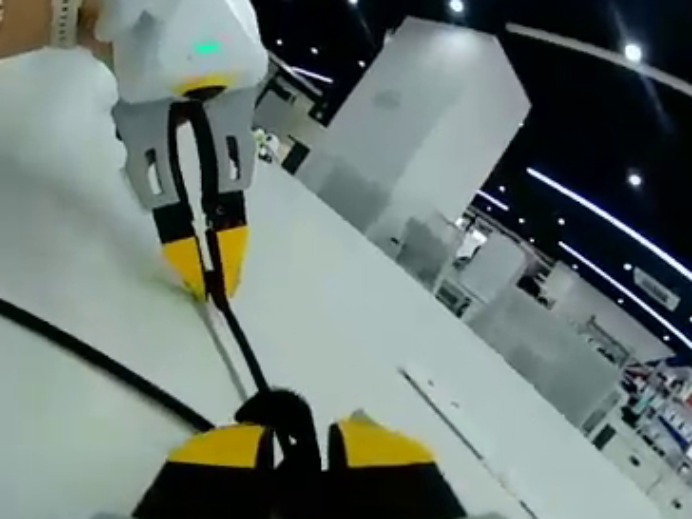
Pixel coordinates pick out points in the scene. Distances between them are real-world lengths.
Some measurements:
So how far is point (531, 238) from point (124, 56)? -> 587.0 centimetres
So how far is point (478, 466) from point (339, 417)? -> 14.6 centimetres
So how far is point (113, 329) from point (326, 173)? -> 319.3 centimetres
